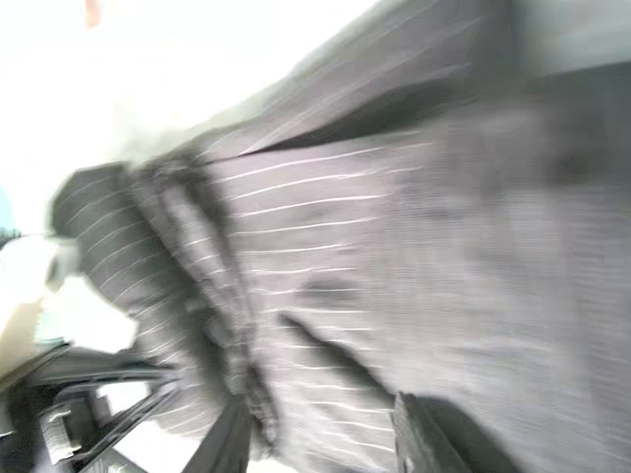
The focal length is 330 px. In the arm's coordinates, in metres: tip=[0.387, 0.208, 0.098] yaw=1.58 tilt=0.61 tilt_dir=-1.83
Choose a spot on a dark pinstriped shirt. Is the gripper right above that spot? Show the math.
Dark pinstriped shirt: at (397, 240)
Where the gripper would land: (412, 284)
Gap right in the image ≈ -0.009 m
Gap up in the image ≈ 0.020 m
Image right, in the arm's axes = (cos(yaw), sin(yaw)) = (cos(1.58), sin(1.58)) = (-0.009, 1.000)
Image up, in the arm's axes = (-sin(yaw), cos(yaw)) = (-1.000, -0.009)
Move = gap right × image right + gap up × image up = -0.009 × (-0.009, 1.000) + 0.020 × (-1.000, -0.009) = (-0.020, -0.009) m
New position = tip + move = (0.387, 0.208) + (-0.020, -0.009) = (0.367, 0.199) m
Distance to move = √((-0.020)² + (-0.009)²) = 0.022 m
Lined up (within 0.02 m)? 0.022 ≥ 0.02, so no
